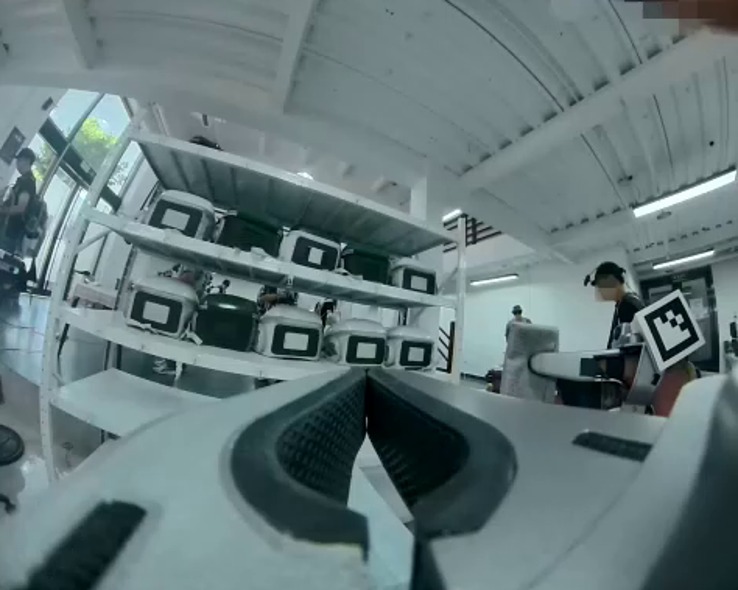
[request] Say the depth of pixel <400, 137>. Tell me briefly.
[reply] I'd say 1.89m.
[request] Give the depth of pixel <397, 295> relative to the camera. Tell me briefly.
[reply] Maybe 1.20m.
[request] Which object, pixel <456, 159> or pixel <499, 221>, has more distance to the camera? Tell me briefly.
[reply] Pixel <499, 221>, by depth.
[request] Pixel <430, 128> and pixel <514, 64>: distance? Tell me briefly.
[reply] Around 0.89m, point to point.
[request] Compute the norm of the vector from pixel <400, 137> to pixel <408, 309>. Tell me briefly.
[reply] I get 1.60m.
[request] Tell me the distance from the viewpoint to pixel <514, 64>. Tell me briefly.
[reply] 0.98m from the camera.
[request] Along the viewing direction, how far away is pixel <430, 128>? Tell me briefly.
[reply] About 1.74m from the camera.
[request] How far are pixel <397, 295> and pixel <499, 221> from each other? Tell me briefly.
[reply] About 2.30m, straight-line.
